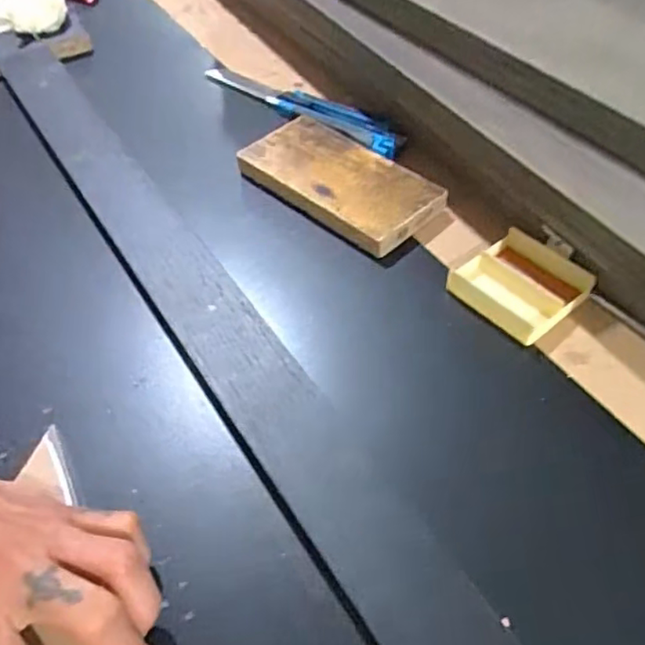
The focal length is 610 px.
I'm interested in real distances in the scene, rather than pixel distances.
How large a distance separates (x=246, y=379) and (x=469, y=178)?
0.772 ft

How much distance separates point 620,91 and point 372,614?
1.058ft

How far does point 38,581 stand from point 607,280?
1.137ft

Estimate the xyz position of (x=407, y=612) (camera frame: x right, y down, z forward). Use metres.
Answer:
(0.039, 0.132, 0.266)

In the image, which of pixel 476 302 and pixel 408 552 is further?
pixel 476 302

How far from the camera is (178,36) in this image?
0.662 m

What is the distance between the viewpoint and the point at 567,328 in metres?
0.384

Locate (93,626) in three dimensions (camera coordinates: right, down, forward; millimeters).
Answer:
(-88, 118, 235)

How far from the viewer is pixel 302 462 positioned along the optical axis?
0.317 metres

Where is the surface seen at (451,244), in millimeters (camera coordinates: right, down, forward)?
(95, -56, 441)

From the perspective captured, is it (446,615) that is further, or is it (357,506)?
(357,506)

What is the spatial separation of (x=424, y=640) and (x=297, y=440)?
11.8cm

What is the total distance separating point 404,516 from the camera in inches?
11.86

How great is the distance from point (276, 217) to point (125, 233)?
0.108 metres

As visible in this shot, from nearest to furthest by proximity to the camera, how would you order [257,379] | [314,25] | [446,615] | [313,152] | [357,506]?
[446,615] < [357,506] < [257,379] < [313,152] < [314,25]

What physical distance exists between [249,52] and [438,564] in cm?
53.2

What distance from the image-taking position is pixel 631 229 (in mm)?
332

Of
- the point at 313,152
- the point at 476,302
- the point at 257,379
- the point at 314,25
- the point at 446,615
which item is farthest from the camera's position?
the point at 314,25

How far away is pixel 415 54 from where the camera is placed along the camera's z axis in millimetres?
461

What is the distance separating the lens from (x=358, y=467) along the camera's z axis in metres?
0.318

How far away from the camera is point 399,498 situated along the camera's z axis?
309 mm

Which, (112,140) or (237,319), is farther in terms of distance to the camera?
(112,140)

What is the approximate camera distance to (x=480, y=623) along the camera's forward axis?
0.261 metres
